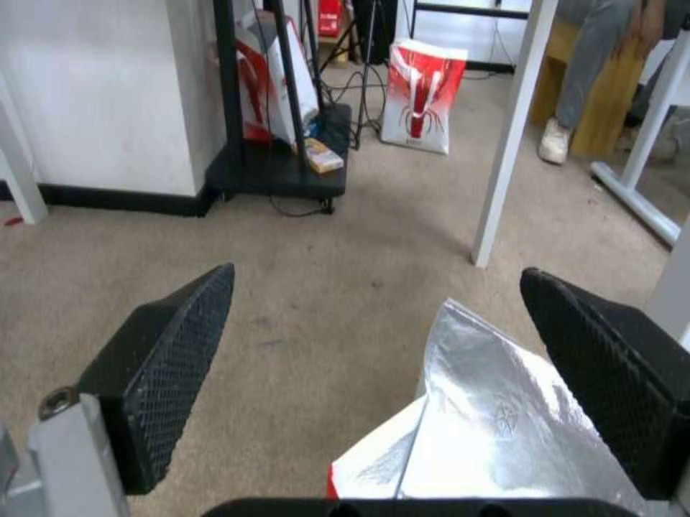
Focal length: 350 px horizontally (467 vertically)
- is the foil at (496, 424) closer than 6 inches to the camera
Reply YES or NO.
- NO
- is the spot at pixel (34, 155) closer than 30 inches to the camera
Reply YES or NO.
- NO
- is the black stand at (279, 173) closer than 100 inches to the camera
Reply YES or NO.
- YES
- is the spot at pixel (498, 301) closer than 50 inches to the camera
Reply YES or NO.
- YES
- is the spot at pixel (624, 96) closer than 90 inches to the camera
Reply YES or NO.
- YES
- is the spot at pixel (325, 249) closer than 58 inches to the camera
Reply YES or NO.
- YES
